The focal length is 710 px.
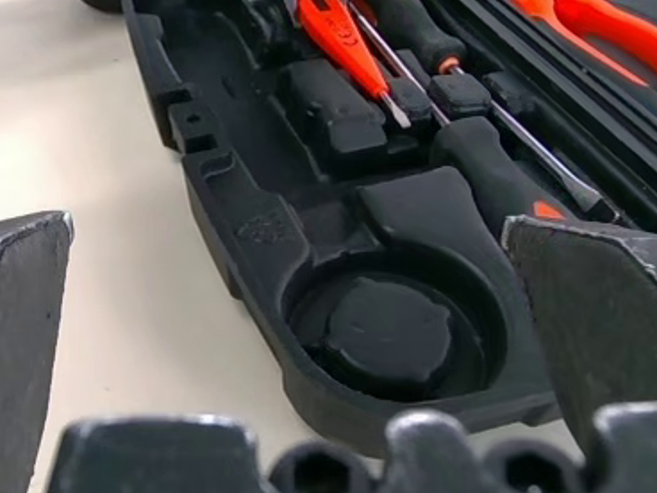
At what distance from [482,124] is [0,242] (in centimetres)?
19.0

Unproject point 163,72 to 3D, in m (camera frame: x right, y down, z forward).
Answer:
(-0.058, -0.061, 0.241)

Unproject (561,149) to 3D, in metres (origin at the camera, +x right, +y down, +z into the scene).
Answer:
(0.077, -0.033, 0.246)

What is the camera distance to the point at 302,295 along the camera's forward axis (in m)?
0.192

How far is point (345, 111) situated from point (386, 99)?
0.018 meters

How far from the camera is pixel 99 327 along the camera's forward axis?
0.192 metres

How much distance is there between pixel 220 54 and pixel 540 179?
13.4 cm

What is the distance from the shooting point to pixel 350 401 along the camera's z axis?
0.535 feet

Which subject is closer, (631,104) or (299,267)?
(299,267)

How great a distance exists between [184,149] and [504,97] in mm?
116

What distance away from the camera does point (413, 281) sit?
203mm

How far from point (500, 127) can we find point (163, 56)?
0.122 m

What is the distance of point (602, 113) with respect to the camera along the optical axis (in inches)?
9.47

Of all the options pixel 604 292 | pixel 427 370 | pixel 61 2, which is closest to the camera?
pixel 604 292

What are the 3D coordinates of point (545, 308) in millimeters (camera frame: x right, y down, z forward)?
(28, 8, 96)

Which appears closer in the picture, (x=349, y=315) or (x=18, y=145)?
(x=349, y=315)

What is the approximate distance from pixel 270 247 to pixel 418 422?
0.472 ft

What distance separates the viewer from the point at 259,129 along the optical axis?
0.251m

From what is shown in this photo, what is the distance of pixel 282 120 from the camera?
0.846 ft

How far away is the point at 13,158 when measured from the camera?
241 millimetres

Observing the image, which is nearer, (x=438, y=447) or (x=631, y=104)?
(x=438, y=447)

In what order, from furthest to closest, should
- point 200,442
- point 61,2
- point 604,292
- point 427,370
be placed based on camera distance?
point 61,2, point 427,370, point 604,292, point 200,442

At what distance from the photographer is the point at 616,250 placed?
3.10 inches
